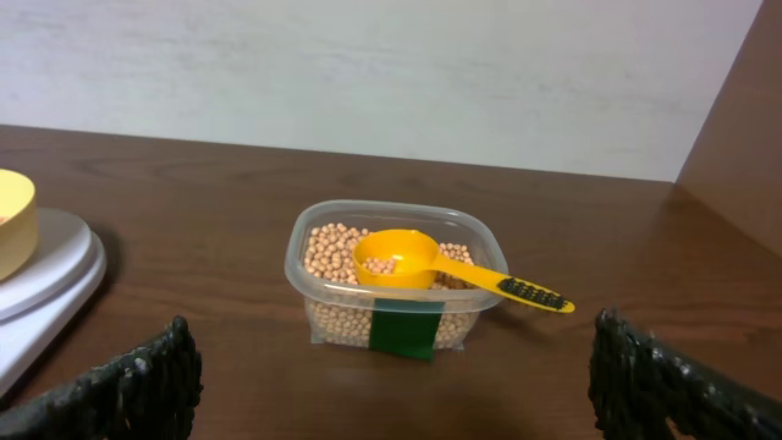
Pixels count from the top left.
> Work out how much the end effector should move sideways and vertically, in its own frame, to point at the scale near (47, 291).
Left by 241 millimetres, then down by 91 millimetres.
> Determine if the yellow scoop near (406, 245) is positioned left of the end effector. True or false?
False.
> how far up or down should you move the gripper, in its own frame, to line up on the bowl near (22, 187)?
Down by 27 millimetres.
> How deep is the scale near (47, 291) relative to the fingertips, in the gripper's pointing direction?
157 millimetres.
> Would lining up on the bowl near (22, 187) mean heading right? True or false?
False.
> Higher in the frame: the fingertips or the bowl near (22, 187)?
The bowl near (22, 187).
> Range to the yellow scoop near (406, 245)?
326 millimetres.
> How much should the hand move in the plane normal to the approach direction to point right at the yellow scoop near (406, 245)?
Right by 14 millimetres, then down by 84 millimetres.
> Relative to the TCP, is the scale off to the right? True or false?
False.
